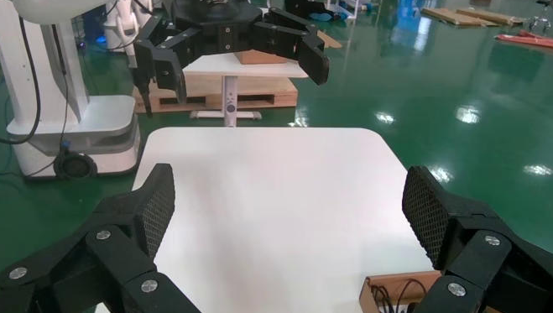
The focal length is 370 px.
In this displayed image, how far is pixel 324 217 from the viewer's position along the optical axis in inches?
25.39

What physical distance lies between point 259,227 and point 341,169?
23.4 cm

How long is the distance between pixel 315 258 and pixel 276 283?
74mm

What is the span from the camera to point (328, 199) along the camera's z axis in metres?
0.69

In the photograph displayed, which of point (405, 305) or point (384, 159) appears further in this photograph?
point (384, 159)

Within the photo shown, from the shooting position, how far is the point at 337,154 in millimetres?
805

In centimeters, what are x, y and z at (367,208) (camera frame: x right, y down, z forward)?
(16.3, 9.4, 66.4)

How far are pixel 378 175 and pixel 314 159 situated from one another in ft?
0.45

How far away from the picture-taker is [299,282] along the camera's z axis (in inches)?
21.11

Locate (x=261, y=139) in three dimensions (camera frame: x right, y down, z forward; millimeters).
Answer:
(-35, -39, 857)

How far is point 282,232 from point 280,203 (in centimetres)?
7.1

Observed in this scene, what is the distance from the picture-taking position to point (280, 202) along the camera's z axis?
67.9 cm

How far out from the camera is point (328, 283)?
0.53 meters

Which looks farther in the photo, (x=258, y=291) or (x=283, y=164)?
(x=283, y=164)

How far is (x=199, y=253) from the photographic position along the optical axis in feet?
1.90

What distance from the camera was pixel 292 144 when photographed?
2.752 feet

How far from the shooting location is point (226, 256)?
574mm

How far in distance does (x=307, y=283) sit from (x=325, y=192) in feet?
0.69

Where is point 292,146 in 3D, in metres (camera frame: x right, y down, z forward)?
(0.036, -0.023, 0.834)

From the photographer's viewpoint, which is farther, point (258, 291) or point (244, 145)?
point (244, 145)

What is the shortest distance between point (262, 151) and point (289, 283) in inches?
13.69
